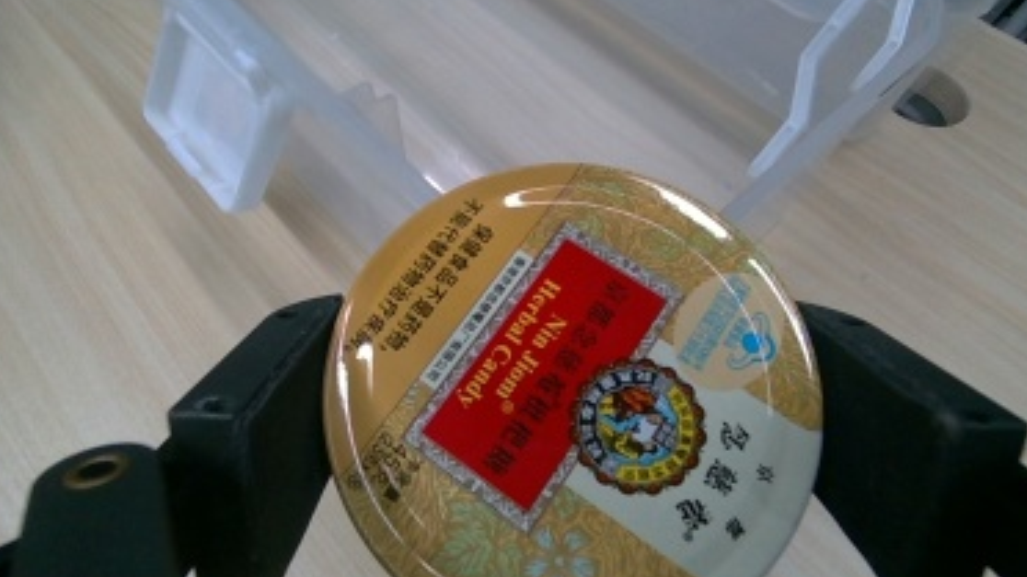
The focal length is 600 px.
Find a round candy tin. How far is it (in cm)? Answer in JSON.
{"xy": [575, 396], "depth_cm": 7.3}
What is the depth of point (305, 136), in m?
0.294
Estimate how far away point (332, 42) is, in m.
0.327
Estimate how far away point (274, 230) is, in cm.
26.8
